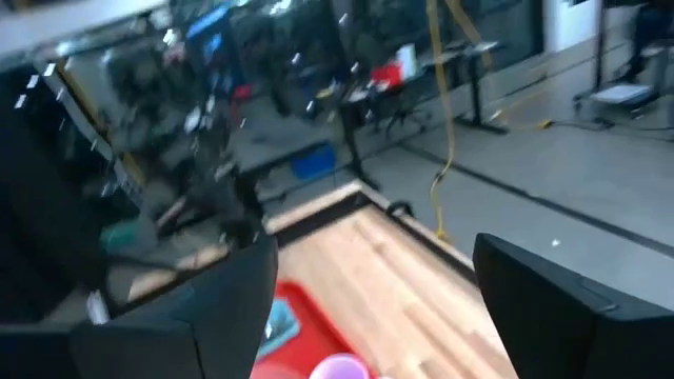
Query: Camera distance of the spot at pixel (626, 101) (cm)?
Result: ~269 cm.
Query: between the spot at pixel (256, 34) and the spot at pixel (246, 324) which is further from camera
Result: The spot at pixel (256, 34).
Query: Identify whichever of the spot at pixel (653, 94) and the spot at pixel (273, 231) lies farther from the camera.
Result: The spot at pixel (653, 94).
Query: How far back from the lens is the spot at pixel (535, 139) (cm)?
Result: ~286 cm.
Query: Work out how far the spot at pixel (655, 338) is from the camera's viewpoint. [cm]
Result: ~5 cm.
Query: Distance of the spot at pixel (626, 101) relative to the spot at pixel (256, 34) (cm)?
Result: ~328 cm.
